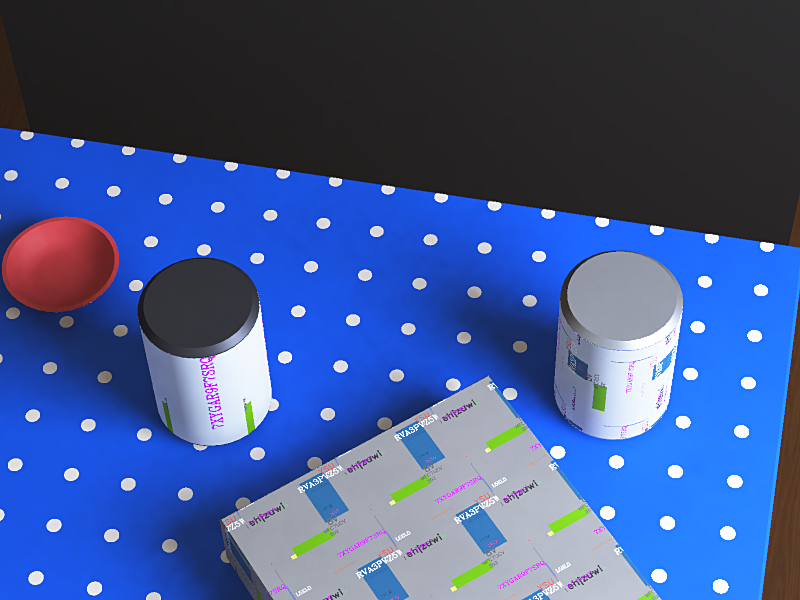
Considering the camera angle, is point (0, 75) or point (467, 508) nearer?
point (467, 508)

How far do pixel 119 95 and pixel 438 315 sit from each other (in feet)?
2.251

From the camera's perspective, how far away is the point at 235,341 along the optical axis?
1.273 metres

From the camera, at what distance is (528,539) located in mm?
1258

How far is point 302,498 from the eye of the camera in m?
1.278

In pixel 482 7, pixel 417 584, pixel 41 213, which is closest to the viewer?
pixel 417 584

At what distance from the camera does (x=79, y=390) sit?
138.3 centimetres

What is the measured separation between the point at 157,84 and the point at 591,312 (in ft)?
2.637

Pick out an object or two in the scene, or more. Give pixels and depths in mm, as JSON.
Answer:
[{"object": "bowl", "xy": [60, 264], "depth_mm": 1437}]

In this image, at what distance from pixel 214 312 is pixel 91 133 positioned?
32.06 inches

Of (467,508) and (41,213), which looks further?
(41,213)

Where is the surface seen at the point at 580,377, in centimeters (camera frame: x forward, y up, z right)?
(130.5, -4.7, 11.1)

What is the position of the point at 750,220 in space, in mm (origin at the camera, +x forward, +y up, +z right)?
(1957, 73, 322)

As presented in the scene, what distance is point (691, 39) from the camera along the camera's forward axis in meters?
1.778

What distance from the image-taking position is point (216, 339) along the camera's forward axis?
1.271 m

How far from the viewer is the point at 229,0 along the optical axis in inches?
73.15

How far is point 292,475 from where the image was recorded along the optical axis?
134.3 cm

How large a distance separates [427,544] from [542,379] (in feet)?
0.563
